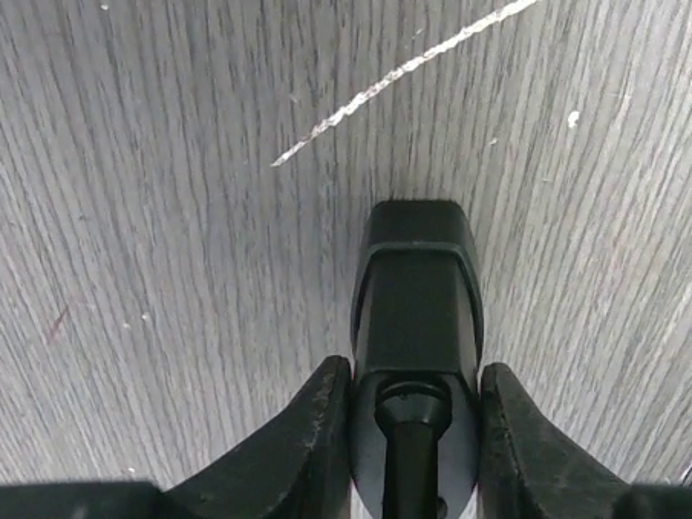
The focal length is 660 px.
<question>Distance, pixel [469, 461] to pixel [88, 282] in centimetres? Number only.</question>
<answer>10.3</answer>
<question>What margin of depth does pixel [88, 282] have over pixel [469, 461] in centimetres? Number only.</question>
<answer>5.2</answer>
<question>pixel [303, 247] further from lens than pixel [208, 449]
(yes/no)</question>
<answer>No.</answer>
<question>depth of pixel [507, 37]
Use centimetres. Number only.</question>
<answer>11.9</answer>
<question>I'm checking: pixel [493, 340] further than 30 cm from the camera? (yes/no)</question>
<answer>No.</answer>
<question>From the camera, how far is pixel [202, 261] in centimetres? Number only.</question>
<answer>15.9</answer>
